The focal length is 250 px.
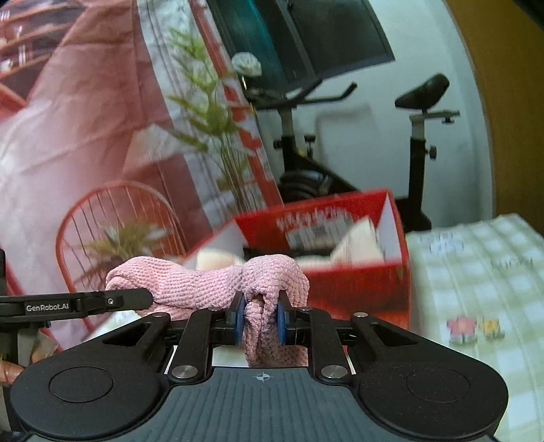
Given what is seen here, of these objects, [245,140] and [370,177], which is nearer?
[245,140]

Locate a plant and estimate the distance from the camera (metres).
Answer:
(217, 135), 0.905 metres

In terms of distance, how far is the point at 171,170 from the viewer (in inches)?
30.70

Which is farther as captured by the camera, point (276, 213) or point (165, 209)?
point (165, 209)

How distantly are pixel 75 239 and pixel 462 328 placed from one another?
82.6cm

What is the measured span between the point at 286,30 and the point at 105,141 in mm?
1334

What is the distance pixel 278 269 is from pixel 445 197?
123.9cm

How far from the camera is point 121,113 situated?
630 mm

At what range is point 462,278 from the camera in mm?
286

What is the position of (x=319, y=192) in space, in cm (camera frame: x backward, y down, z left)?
(-109.8, -20.2, -26.2)

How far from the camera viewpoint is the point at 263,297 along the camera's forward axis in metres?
0.14

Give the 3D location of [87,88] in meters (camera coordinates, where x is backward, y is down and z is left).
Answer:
(-0.533, -0.452, 0.523)

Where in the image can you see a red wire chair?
(113, 220)

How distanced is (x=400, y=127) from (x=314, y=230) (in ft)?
3.06

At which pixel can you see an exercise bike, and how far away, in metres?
(418,135), 0.736 metres

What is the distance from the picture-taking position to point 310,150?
1080mm

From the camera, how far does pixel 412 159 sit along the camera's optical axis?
2.598 ft

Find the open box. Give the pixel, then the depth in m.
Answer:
(401,258), 0.193 m

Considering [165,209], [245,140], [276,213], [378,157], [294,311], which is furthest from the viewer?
[378,157]

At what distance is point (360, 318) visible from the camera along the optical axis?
0.09 m

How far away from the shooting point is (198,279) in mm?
167
